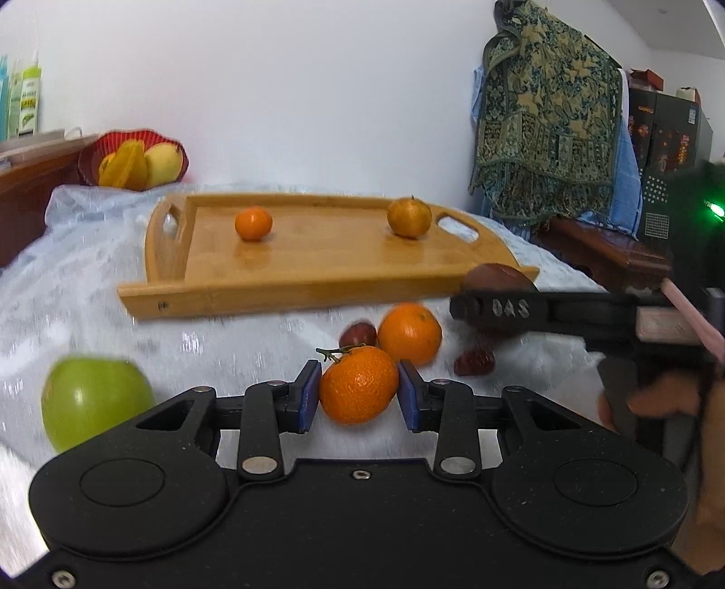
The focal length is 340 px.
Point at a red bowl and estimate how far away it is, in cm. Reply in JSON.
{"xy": [107, 144], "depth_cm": 47.1}
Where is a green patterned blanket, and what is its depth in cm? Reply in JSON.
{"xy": [549, 121], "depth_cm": 74.8}
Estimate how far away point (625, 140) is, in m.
0.83
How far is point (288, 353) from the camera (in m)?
0.20
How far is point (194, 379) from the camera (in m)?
0.17
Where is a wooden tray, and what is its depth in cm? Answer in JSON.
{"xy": [331, 250], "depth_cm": 33.2}
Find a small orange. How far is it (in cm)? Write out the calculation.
Pixel: (408, 334)
Endpoints: (388, 313), (434, 357)
Span in pixels = sqrt((434 - 388)^2 + (357 - 313)^2) = 64 px
Real span ≈ 4.1 cm
Distance from the camera = focal length * real span / span in pixels = 340 * 4.1 / 64 = 21.8 cm
